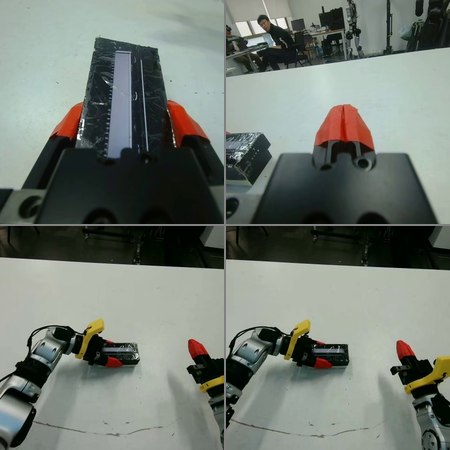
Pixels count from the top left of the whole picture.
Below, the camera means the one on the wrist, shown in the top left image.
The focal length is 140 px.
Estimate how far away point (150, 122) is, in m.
0.104
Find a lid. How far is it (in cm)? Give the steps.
Location: (124, 100)
Endpoints: (85, 94), (167, 110)
Apparent span = √((167 − 85)² + (110 − 94)²) = 84 px
Physical span ≈ 6.5 cm
Depth = focal length × physical span / apparent span = 140 × 6.5 / 84 = 10.8 cm
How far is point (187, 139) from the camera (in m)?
0.084
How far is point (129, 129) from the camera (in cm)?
9.8
